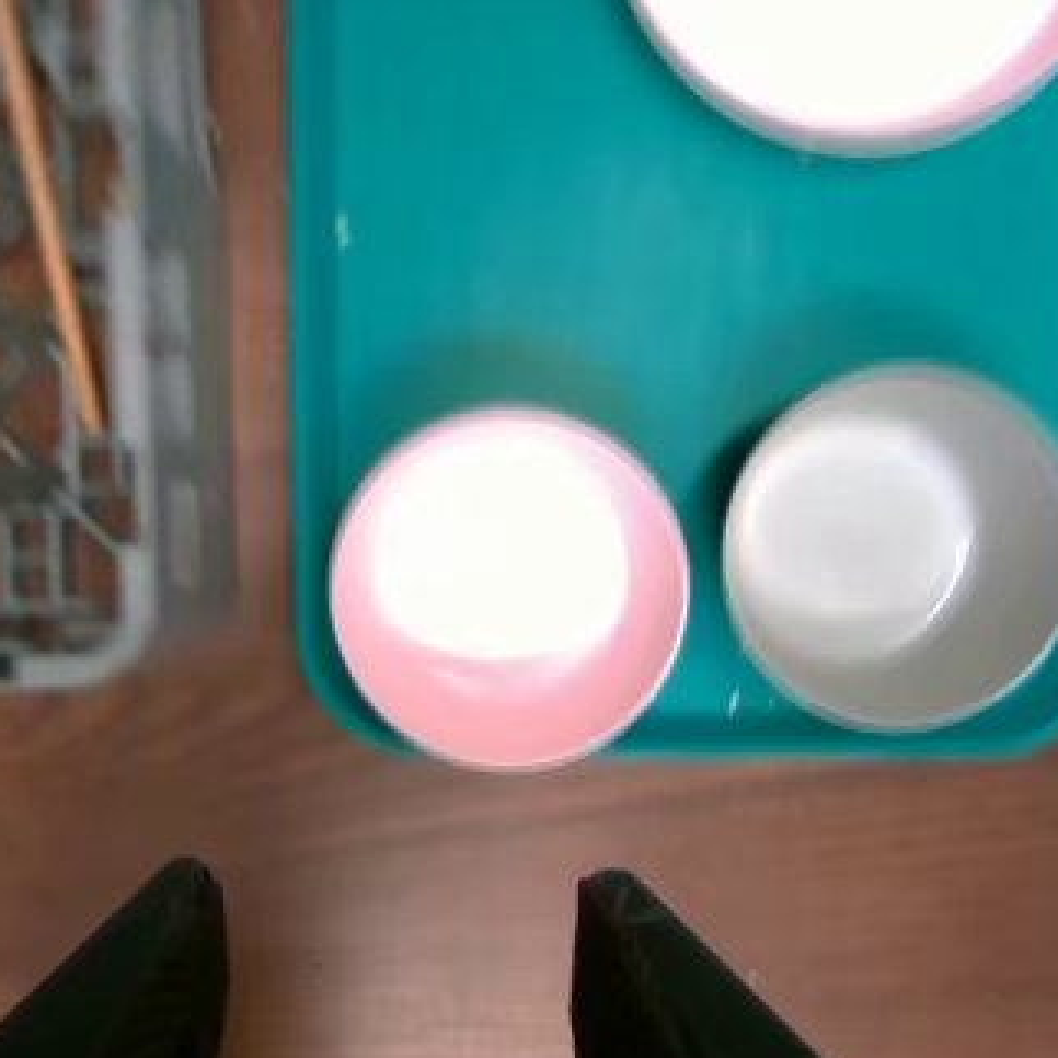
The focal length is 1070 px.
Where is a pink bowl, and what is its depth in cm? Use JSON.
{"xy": [507, 708], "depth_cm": 37.6}
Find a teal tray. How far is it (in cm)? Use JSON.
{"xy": [573, 251], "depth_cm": 39.7}
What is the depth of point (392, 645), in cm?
36.9
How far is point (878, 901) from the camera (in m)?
0.41
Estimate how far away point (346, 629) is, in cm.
35.5
